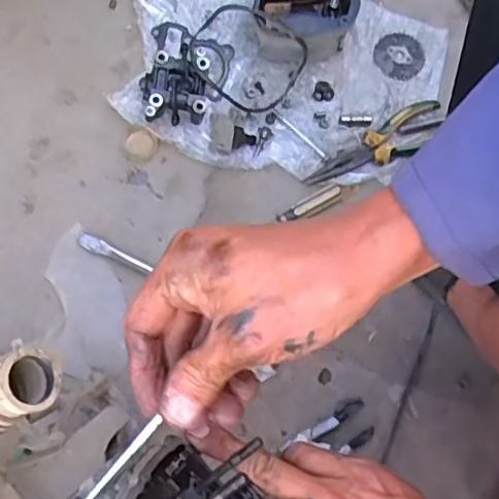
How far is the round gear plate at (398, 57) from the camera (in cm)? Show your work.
Endpoints: (372, 58), (425, 58)
Real size ≈ 6.6 cm
Apparent size = 425 − 372 = 53 px
Focal length ≈ 620 px
Depth = focal length × real size / apparent size = 620 × 6.6 / 53 = 77.2 cm
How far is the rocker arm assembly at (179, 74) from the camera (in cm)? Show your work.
Endpoints: (172, 22), (148, 122)
Real size ≈ 12.0 cm
Apparent size = √((172 − 148)² + (122 − 22)²) = 103 px
Depth = focal length × real size / apparent size = 620 × 12.0 / 103 = 72.2 cm
